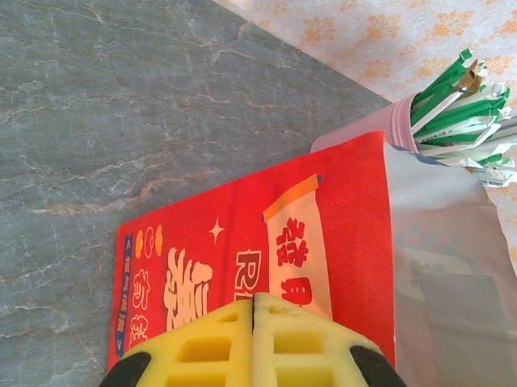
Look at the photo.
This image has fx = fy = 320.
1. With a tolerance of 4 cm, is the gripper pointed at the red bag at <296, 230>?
yep
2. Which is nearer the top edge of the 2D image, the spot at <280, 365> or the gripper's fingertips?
The gripper's fingertips are closer to the top edge than the spot at <280, 365>.
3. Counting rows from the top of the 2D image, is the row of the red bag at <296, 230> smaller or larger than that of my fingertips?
The row number is smaller for the red bag at <296, 230>.
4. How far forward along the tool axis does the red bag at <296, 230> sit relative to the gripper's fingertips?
About 2.1 cm, forward only.
